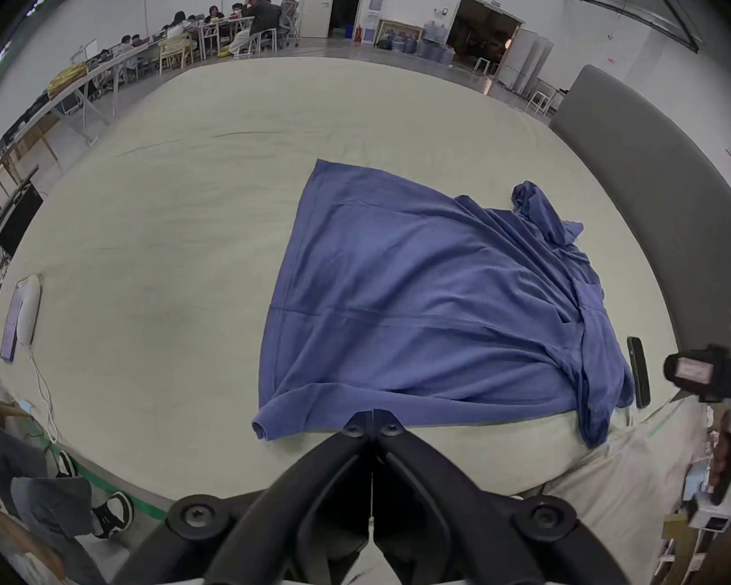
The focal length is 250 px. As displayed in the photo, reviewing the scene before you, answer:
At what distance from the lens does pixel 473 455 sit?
0.654ft

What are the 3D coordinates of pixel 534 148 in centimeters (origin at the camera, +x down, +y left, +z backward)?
(-49.1, -56.3, -62.9)

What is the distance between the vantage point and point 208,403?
0.186 m

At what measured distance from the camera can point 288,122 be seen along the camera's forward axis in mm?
425

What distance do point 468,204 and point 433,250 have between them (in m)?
0.121

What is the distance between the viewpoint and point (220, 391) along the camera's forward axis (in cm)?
19.3

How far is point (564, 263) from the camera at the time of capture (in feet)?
1.138

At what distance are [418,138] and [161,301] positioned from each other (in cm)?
53.1

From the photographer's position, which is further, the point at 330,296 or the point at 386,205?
the point at 386,205

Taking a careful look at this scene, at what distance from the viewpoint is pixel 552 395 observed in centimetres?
23.6

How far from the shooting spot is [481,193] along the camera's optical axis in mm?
399

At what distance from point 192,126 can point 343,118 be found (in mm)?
347

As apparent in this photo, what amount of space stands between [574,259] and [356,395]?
17.78 inches

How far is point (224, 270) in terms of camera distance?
0.823ft

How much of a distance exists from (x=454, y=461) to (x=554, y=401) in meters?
0.157

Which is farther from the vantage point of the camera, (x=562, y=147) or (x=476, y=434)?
(x=562, y=147)

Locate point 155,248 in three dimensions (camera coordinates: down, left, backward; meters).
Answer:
(-0.061, 0.273, -0.249)

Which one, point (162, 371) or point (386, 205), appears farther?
point (386, 205)

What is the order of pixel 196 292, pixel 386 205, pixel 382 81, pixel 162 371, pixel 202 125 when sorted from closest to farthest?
1. pixel 162 371
2. pixel 196 292
3. pixel 386 205
4. pixel 202 125
5. pixel 382 81

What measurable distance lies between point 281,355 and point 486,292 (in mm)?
242

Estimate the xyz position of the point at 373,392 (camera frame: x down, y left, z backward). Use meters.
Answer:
(0.088, -0.007, -0.208)

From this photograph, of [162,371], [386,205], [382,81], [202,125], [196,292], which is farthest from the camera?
[382,81]

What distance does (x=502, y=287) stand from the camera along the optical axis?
0.294 m
